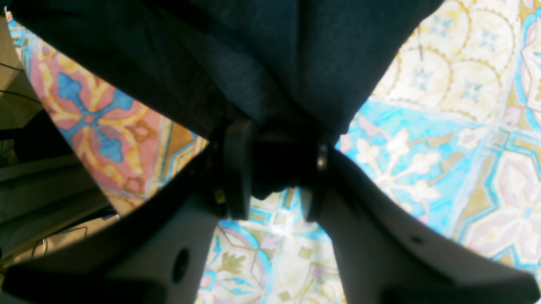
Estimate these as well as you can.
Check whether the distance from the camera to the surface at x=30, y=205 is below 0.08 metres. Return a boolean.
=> false
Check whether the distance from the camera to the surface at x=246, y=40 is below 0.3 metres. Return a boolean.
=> true
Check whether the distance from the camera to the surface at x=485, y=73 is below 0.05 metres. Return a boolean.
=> false
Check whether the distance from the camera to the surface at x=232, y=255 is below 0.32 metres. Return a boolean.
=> true
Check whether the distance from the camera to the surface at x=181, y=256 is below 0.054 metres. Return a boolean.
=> false
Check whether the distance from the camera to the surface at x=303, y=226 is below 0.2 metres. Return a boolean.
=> true
